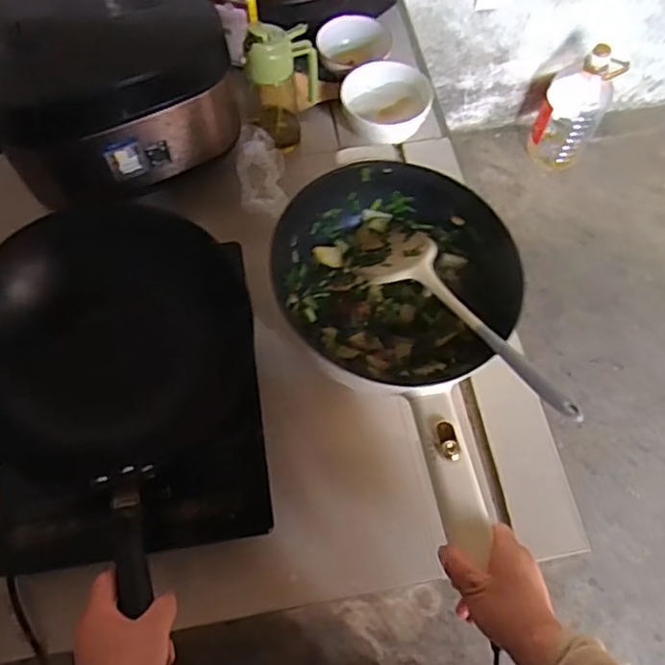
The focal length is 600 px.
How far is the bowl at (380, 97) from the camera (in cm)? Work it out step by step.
Opposite edges: (339, 97), (433, 97)
Physical span ≈ 13.9 cm
Span in the image = 433 − 339 = 94 px
Depth = focal length × physical span / span in the image = 600 × 13.9 / 94 = 88.7 cm
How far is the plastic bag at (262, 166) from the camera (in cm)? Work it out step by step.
Opposite edges: (253, 125), (265, 214)
Physical span ≈ 12.3 cm
Span in the image = √((265 − 253)² + (214 − 125)²) = 90 px
Depth = focal length × physical span / span in the image = 600 × 12.3 / 90 = 82.0 cm
